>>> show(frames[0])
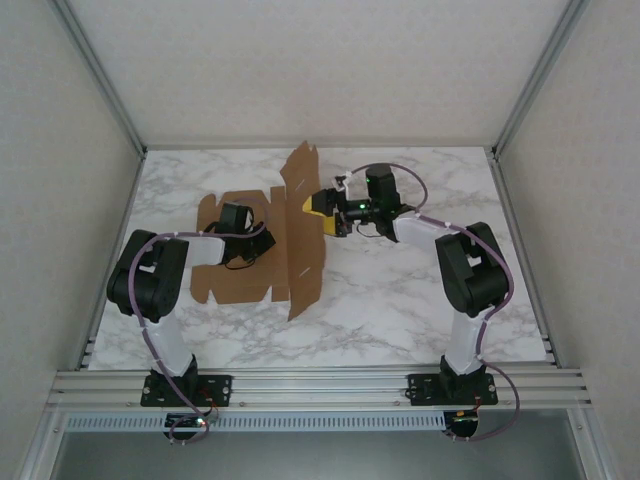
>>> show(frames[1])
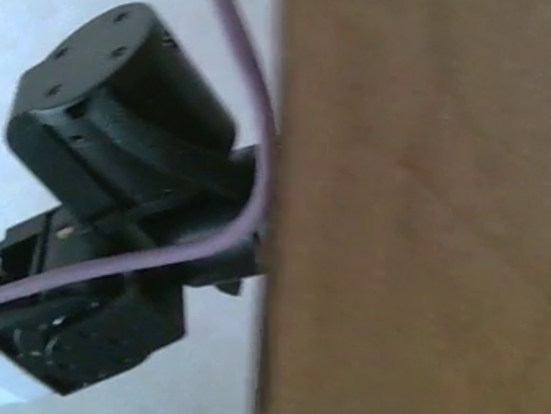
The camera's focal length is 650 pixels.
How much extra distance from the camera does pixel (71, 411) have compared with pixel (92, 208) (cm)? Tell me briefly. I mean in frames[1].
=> Depth difference is 55.4 cm.
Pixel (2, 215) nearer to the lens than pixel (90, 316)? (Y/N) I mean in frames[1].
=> N
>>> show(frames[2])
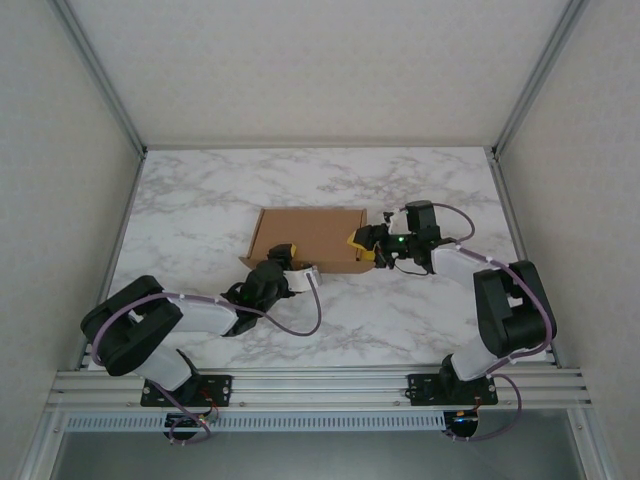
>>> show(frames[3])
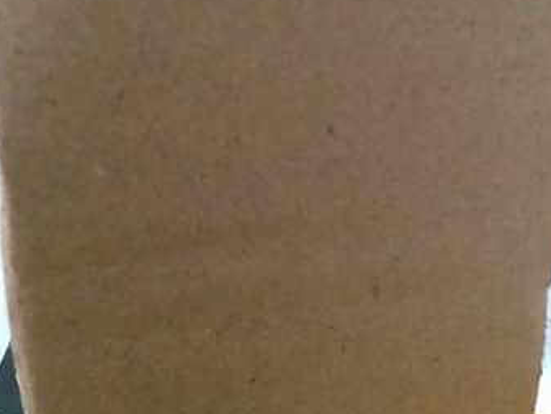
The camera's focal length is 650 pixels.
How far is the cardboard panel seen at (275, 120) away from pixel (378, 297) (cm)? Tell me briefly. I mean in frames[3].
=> My estimate is 1.9 cm.
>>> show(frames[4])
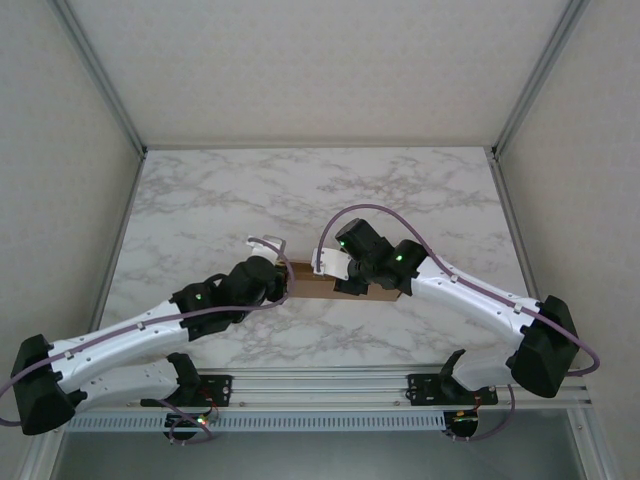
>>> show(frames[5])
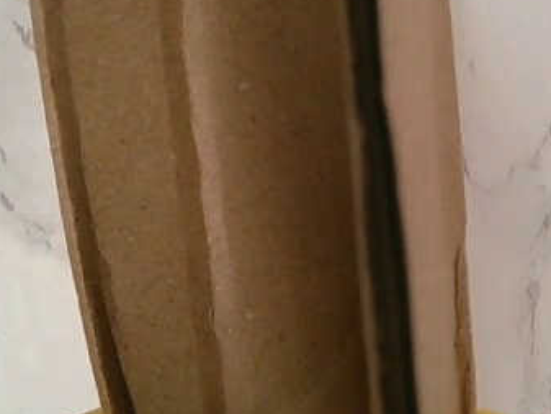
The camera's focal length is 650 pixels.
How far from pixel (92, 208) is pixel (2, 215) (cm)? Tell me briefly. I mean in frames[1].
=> Roughly 46.9 cm.
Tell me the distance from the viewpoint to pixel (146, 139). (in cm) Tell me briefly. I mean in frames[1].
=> Depth: 22.7 cm.
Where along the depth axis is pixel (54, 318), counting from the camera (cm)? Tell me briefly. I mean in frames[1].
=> Maybe 27.5 cm.
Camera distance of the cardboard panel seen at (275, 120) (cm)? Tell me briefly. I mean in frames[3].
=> Looks like 5.5 cm.
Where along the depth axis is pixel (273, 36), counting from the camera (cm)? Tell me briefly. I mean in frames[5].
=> Maybe 6.0 cm.
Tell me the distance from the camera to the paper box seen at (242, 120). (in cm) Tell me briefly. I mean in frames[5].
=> 6.2 cm, roughly.
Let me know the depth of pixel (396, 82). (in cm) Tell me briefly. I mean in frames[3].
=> Approximately 5.5 cm.
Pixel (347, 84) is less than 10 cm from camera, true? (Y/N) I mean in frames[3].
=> Y
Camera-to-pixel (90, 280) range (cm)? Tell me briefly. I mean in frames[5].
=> Roughly 7.0 cm from the viewpoint.
